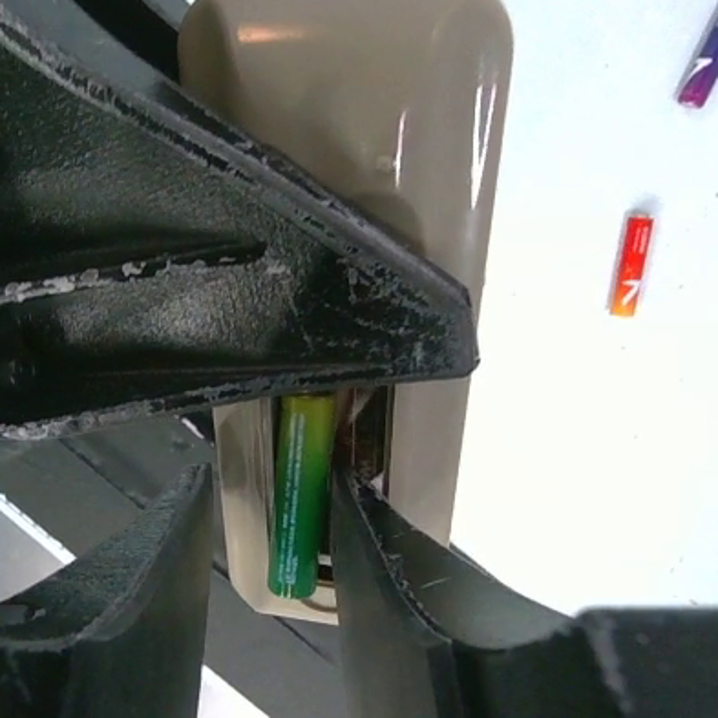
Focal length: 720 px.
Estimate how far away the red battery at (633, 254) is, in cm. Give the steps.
True size ≈ 4.3 cm
Edge pixels: (622, 315), (641, 216)
Size in the image = √((641 - 622)² + (315 - 216)²) = 101 px
Depth = focal length · true size / size in the image = 720 · 4.3 / 101 = 30.7 cm
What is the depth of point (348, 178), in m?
0.104
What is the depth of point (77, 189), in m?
0.104
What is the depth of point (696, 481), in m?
0.335
